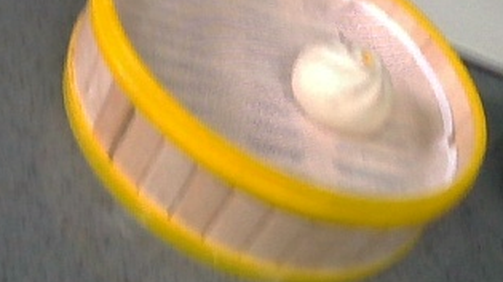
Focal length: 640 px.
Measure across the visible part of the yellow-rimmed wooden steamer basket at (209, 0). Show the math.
Physical size ~ 18.2 cm
Edge pixels: (89, 2), (448, 209)
Size in pixels = sqrt((448 - 89)**2 + (209 - 2)**2) = 414 px
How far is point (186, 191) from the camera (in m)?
0.260
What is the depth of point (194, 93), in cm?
30.8
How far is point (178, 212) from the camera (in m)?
0.268
